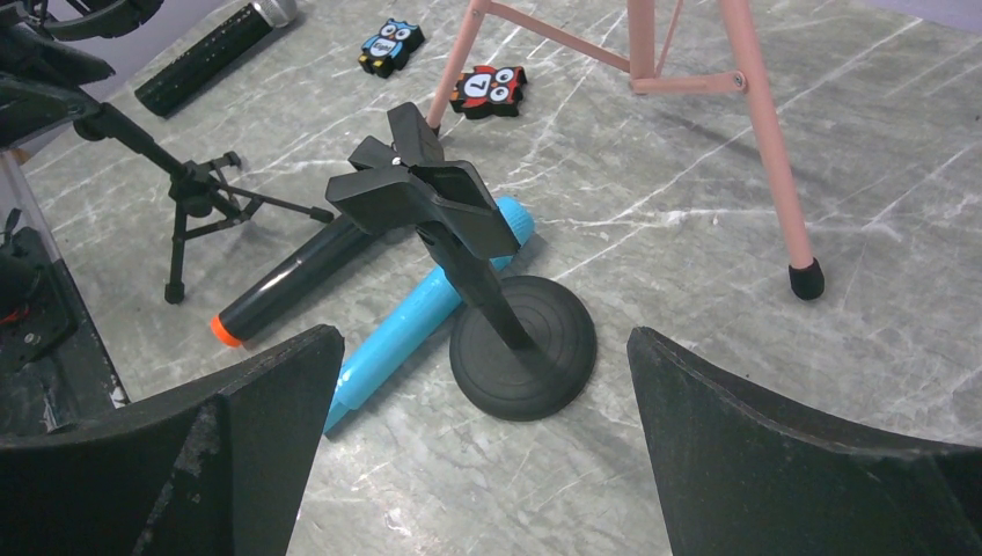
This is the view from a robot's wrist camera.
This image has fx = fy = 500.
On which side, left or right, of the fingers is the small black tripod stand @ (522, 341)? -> right
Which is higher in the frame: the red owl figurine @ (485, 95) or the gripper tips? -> The red owl figurine @ (485, 95).
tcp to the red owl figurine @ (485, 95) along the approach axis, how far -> About 0.361 m.
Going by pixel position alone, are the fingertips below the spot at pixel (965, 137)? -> Yes.
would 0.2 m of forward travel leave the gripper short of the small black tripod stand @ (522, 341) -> no
